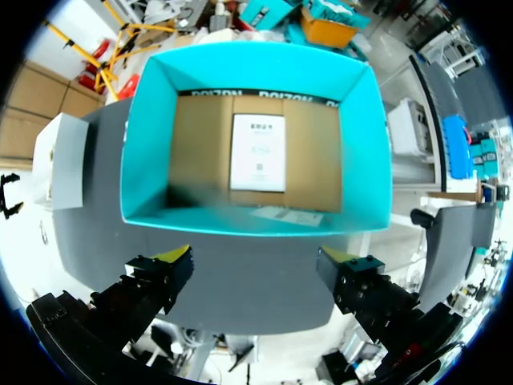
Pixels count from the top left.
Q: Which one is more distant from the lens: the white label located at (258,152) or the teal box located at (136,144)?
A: white label
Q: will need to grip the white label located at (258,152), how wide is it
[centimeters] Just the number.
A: 11.4
